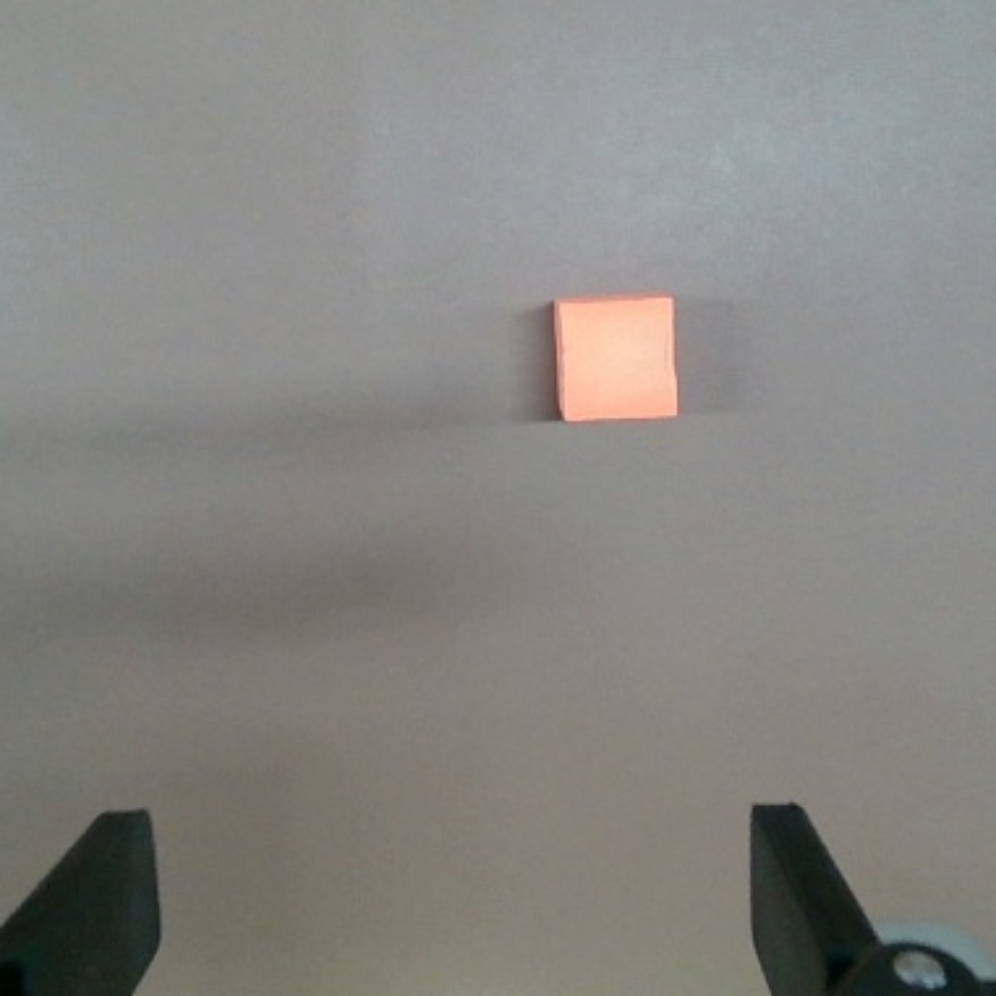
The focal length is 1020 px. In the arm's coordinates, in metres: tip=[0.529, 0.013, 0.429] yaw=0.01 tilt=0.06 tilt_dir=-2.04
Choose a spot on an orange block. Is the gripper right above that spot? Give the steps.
Orange block: pixel (615, 362)
Spot straight below the gripper: (517, 428)
Gap right in the picture ≈ 0.054 m
Gap up in the picture ≈ 0.040 m
Picture right, in the arm's axes = (cos(yaw), sin(yaw)) = (cos(0.01), sin(0.01)) = (1.000, 0.010)
Picture up, in the arm's axes = (-sin(yaw), cos(yaw)) = (-0.010, 1.000)
Move = gap right · picture right + gap up · picture up = 0.054 · (1.000, 0.010) + 0.040 · (-0.010, 1.000) = (0.054, 0.041) m
Target = tip + move = (0.529, 0.013) + (0.054, 0.041) = (0.583, 0.054) m
Distance to move = √(0.054² + 0.041²) = 0.068 m
Lined up (within 0.02 m)? 0.068 ≥ 0.02, so no
